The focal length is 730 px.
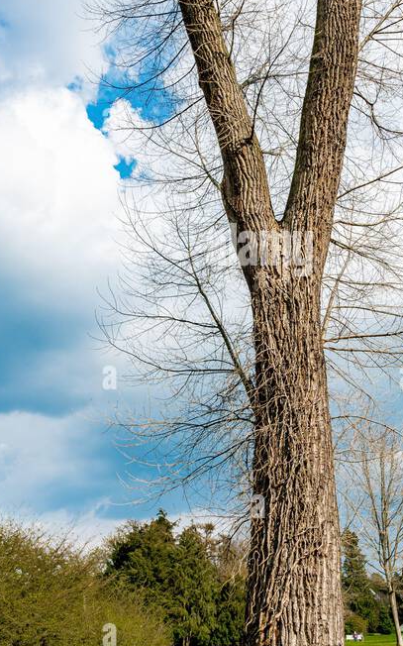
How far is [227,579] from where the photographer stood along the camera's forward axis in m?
6.47

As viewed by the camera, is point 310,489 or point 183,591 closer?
point 310,489

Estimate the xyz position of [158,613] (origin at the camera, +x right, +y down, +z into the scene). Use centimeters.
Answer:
(-185, 1320, 3413)

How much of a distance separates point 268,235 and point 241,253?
307 mm

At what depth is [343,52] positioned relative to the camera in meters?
6.96

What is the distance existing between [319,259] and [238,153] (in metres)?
1.28

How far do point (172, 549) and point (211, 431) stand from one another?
3287cm

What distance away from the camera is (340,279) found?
7250mm

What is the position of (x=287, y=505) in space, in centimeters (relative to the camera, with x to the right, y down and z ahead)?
(73, 151, 608)

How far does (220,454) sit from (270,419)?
31.6 inches

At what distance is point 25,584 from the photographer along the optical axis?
24.7 metres

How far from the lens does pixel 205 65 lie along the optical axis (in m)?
7.16

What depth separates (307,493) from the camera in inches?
240

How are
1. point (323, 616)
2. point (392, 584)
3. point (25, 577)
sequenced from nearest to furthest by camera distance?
point (323, 616) → point (25, 577) → point (392, 584)

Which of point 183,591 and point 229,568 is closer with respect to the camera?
point 229,568

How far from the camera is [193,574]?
37.8m

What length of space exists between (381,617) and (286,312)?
54.0 metres

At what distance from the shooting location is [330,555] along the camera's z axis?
6028 millimetres

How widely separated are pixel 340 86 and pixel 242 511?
4064 millimetres

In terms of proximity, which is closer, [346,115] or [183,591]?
[346,115]

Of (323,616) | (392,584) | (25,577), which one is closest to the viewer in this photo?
(323,616)

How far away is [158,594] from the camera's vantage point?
37.3m

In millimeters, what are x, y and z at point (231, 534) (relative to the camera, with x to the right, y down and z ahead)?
(271, 1815, 6376)
